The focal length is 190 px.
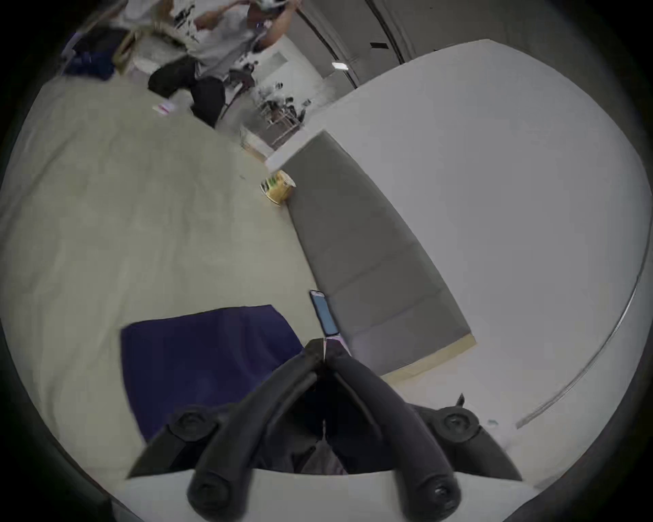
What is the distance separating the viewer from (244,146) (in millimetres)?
2159

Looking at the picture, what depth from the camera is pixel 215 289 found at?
0.335m

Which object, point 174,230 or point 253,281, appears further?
point 253,281

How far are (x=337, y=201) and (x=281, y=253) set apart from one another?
0.980ft

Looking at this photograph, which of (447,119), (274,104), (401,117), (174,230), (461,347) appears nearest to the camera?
(174,230)

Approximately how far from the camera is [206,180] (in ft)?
1.559

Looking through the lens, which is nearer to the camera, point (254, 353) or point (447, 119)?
point (254, 353)

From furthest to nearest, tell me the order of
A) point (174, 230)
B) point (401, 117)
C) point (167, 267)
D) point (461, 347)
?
point (401, 117)
point (461, 347)
point (174, 230)
point (167, 267)

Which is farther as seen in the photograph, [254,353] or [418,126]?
[418,126]

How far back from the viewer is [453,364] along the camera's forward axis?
0.430 m

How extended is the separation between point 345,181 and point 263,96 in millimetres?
6551

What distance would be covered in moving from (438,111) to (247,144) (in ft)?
8.365

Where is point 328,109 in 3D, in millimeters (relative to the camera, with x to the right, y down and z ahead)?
(14, -1134, 1154)

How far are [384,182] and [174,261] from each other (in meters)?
0.725

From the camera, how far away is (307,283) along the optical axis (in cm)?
65.1

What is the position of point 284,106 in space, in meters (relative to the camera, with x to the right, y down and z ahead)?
(-1.333, -4.891, 4.727)

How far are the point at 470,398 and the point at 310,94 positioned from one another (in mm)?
7852

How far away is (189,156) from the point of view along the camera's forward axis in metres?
0.446

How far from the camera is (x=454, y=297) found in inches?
18.94

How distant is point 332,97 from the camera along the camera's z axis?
5.329 m

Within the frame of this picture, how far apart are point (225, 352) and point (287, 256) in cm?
42.0

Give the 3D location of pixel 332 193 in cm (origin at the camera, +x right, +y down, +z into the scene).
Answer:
(2.3, -27.7, 74.9)

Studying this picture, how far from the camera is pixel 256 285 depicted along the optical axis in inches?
17.51
